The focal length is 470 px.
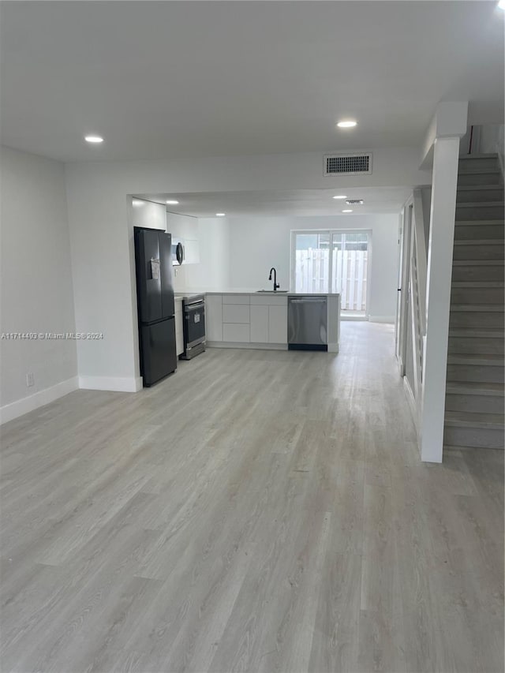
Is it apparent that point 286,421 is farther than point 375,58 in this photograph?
Yes

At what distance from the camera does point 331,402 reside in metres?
4.82

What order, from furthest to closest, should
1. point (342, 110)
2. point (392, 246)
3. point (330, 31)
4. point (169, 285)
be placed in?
1. point (392, 246)
2. point (169, 285)
3. point (342, 110)
4. point (330, 31)

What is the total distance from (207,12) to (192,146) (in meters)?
2.34

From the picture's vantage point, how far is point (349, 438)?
3871mm

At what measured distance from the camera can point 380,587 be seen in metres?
2.13

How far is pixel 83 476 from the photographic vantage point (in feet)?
10.5

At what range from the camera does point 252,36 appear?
207 cm

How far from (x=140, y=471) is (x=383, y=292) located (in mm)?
8060

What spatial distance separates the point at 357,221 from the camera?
10180 mm

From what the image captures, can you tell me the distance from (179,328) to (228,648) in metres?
5.21

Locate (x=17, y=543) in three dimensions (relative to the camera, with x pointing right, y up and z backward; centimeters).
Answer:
(-124, -109, -247)

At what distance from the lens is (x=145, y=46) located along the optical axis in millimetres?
2168

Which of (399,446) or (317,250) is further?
(317,250)

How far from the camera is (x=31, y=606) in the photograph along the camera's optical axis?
2.03m

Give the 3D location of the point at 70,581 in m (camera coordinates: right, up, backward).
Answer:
(-0.85, -1.14, -2.19)

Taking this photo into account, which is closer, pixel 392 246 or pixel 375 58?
pixel 375 58

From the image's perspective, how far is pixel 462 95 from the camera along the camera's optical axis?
2873 mm

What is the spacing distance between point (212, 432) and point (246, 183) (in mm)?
2429

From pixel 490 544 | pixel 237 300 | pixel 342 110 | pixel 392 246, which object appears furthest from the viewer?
pixel 392 246

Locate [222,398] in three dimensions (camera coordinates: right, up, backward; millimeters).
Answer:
(-325, -658, -5016)

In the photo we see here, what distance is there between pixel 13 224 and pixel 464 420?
422 cm

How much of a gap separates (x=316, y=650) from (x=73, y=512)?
1633 millimetres
